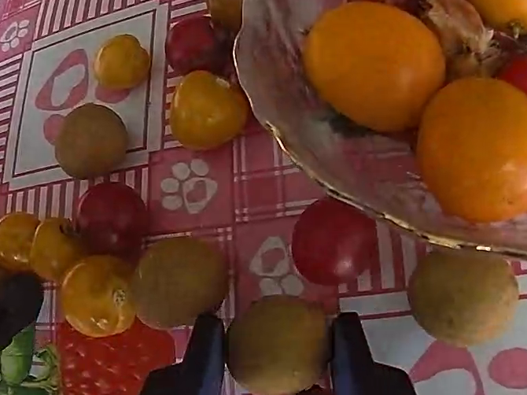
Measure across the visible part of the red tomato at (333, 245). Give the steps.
Actual size ≈ 2.3 cm
Edge pixels: (295, 226), (373, 265)
Size in pixels = √((373 - 295)² + (265 - 226)²) = 87 px
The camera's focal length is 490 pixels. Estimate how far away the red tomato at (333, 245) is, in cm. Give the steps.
Distance = focal length × actual size / size in pixels = 490 × 2.3 / 87 = 13.0 cm
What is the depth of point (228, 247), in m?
0.143
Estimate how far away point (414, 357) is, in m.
0.121
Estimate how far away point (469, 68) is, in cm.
11.5
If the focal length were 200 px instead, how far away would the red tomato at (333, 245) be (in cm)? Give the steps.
Distance = focal length × actual size / size in pixels = 200 × 2.3 / 87 = 5.3 cm
